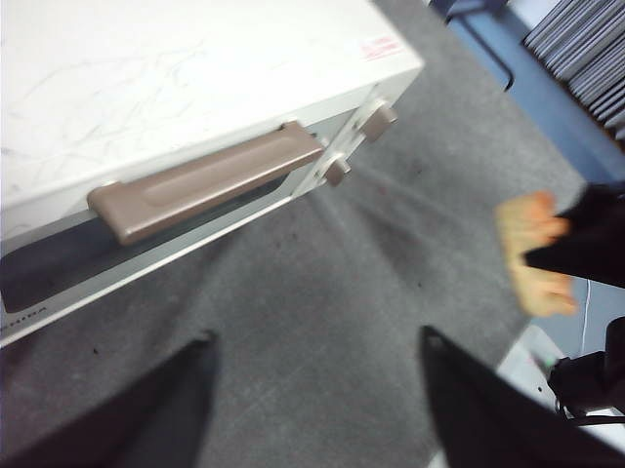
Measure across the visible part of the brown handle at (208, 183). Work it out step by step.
Real span ≈ 2.7 cm
Endpoints: (200, 158), (216, 205)
Apparent span = √((216 − 200)² + (205 − 158)²) = 50 px
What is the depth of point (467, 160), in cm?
70.6
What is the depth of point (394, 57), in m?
0.34
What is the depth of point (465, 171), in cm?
68.8
